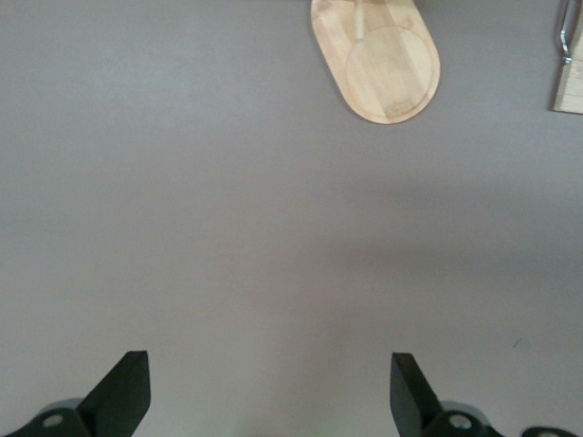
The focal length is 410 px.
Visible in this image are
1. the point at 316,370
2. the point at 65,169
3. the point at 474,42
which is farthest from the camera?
the point at 316,370

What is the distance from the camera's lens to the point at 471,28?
55.2 cm

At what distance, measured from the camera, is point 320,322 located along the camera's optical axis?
649mm

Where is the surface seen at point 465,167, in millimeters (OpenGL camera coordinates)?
(252, 74, -592)

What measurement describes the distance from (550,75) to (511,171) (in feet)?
0.457

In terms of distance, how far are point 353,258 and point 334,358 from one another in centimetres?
17.1

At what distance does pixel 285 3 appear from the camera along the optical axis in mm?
552

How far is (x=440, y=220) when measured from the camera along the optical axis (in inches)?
24.00

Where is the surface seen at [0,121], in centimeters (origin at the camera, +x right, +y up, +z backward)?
(-42.1, 14.1, -59.4)

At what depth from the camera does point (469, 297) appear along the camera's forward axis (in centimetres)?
63.4

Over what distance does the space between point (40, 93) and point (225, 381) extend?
521 millimetres

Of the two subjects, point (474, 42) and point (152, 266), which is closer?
point (474, 42)

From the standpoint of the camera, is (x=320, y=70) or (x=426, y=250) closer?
(x=320, y=70)

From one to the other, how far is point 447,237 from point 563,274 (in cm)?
19.4

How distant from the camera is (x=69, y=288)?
647 millimetres

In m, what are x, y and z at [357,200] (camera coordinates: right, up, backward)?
(0.097, 0.026, -0.606)

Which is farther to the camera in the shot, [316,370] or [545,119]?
[316,370]

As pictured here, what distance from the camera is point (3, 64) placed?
57.7 cm

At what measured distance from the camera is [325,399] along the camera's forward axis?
67.9cm

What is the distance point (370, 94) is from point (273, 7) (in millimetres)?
176

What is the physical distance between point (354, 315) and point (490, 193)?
0.275 meters

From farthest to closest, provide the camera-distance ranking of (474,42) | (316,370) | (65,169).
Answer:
1. (316,370)
2. (65,169)
3. (474,42)

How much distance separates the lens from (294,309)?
64.6cm
